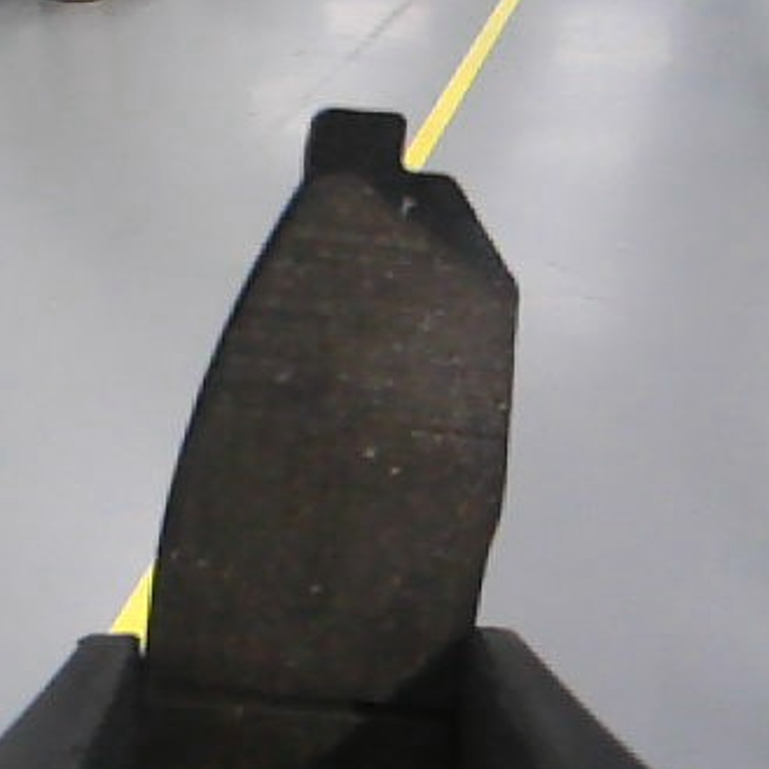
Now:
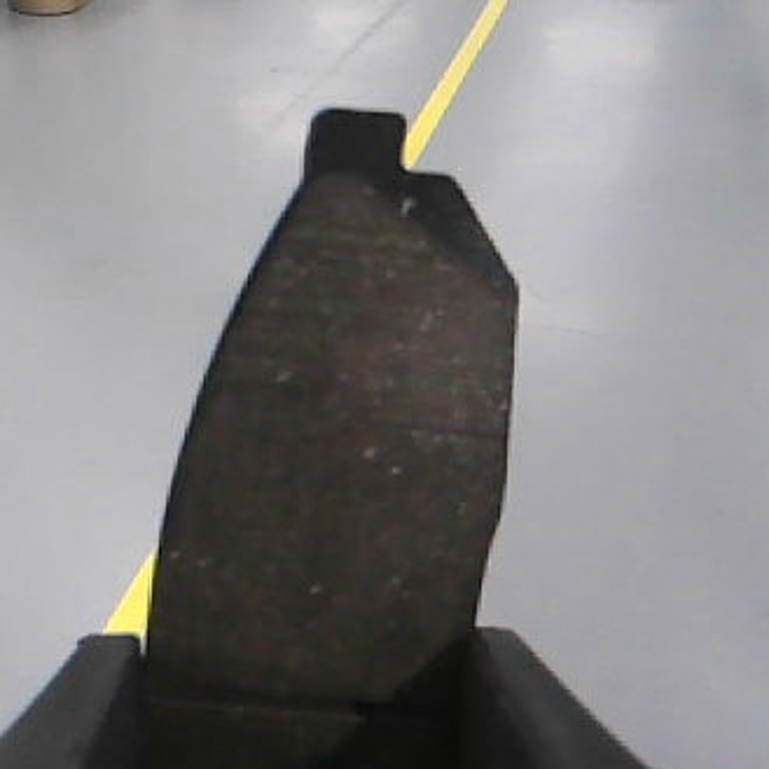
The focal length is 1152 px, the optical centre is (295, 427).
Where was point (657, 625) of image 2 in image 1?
[671, 564]
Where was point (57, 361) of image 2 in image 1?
[98, 323]
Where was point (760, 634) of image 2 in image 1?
[768, 573]
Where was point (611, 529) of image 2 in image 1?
[627, 479]
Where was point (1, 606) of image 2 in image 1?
[54, 543]
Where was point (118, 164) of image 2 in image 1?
[149, 142]
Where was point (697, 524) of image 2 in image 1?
[709, 475]
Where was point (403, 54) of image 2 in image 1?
[423, 40]
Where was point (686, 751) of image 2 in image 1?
[697, 675]
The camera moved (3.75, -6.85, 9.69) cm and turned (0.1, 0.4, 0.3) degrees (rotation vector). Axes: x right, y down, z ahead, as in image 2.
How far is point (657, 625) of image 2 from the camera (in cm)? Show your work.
Match in image 1: (671, 564)
Lens distortion: small
Without the rotation = (671, 564) rotated by (-0.1, -0.4, -0.3) degrees = (663, 564)
Disparity in y = 564 − 625 = -61 px
Pixels from centre = 564 − 427 = 137 px
Depth = (focal length × move down − pixels from centre × move ahead) ÷ disparity = (1152 × (-6.85) − 137 × 9.69) ÷ (-61) = (-7891.2 − 1327.53) ÷ (-61) = -9218.73 ÷ (-61) = 151.1 cm
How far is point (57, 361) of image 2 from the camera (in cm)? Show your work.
Match in image 1: (98, 323)
Lens distortion: small
Without the rotation = (98, 323) rotated by (-0.1, -0.4, -0.3) degrees = (89, 326)
Disparity in y = 326 − 361 = -35 px
Pixels from centre = 326 − 427 = -101 px
Depth = (focal length × move down − pixels from centre × move ahead) ÷ disparity = (1152 × (-6.85) − (-101) × 9.69) ÷ (-35) = (-7891.2 − (-978.69)) ÷ (-35) = -6912.51 ÷ (-35) = 197.5 cm
